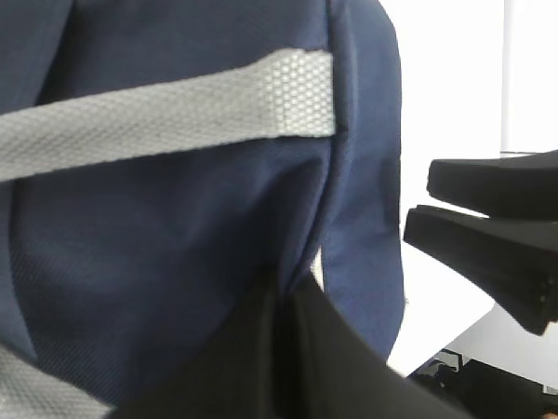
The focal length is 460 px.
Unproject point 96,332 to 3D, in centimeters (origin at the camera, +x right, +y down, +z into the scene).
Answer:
(-4.7, 3.2, 12.0)

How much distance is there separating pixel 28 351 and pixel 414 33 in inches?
21.95

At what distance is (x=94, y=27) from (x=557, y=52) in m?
0.775

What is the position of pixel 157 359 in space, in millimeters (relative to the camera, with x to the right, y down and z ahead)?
(-32, 40, 123)

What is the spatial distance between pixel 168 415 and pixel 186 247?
0.063 metres

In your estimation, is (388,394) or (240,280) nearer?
(388,394)

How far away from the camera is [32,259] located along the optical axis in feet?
0.367

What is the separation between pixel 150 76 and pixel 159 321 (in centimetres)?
6.3

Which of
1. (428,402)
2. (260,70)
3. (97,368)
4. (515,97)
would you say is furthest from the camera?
(515,97)

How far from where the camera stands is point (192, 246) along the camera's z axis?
0.117 metres

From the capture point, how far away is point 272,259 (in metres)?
0.113

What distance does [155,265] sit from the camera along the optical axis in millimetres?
118

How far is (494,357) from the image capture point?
82.1cm

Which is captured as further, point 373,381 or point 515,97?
point 515,97

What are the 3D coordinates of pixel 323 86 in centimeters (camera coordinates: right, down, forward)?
(1.0, -2.7, 9.8)

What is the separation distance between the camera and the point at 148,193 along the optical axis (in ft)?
0.366

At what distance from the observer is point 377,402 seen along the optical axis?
2.48 inches

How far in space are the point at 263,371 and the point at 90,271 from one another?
0.208ft

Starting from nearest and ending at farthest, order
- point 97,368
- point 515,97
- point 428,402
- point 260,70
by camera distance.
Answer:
point 428,402
point 260,70
point 97,368
point 515,97

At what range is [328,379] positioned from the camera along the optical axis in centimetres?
7.0

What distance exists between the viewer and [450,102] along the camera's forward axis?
0.631 m

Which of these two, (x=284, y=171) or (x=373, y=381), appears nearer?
(x=373, y=381)

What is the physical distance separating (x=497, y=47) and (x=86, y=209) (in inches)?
29.84
